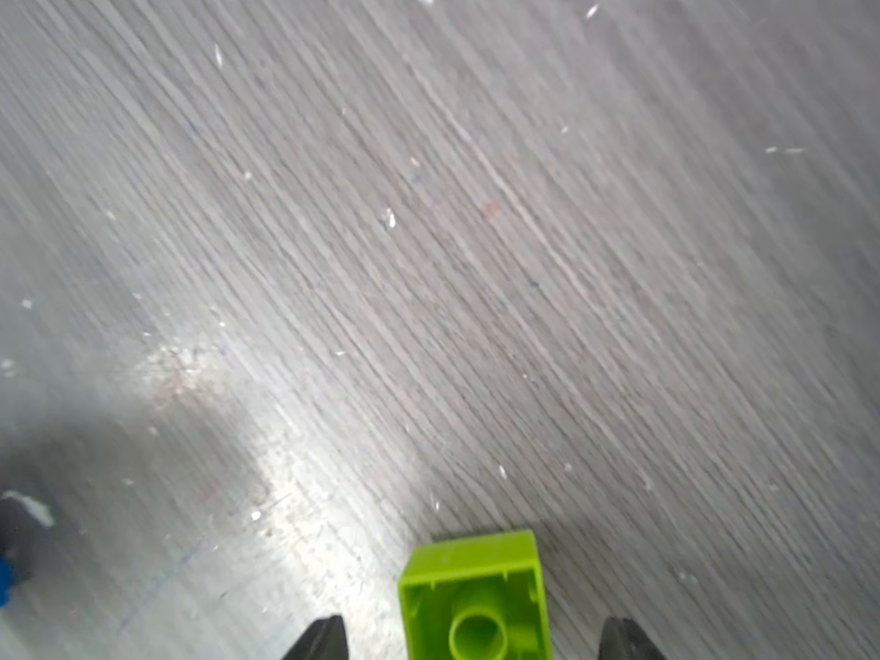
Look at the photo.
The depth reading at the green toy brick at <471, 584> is 4.4 inches.
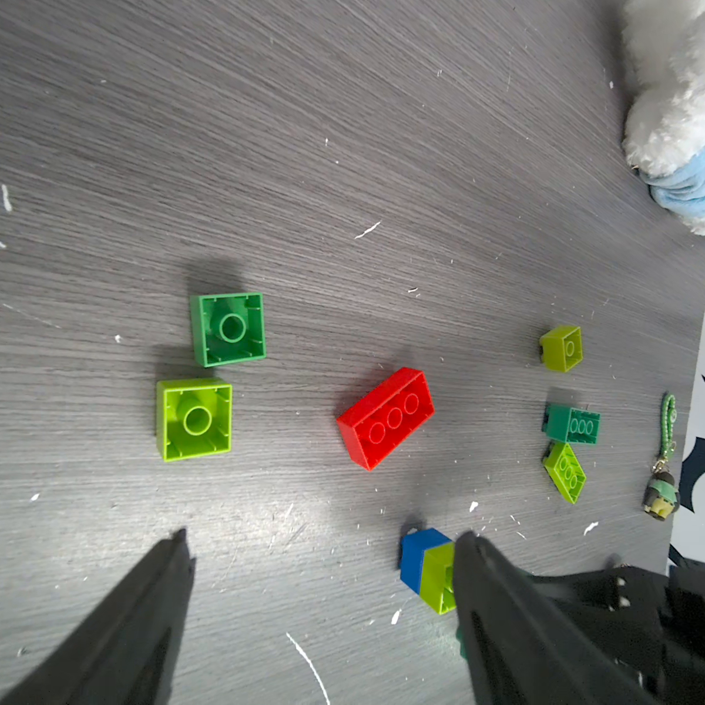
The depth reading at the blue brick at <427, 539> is 11.4 inches.
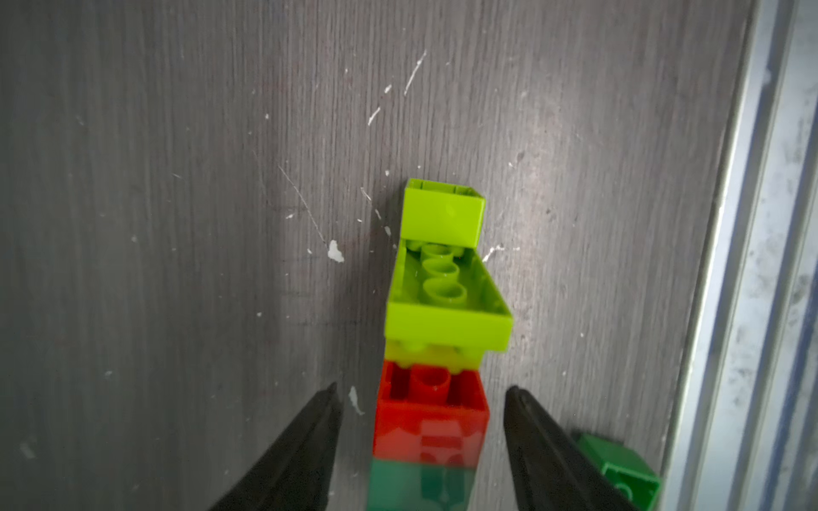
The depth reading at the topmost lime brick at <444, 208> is 4.0 inches.
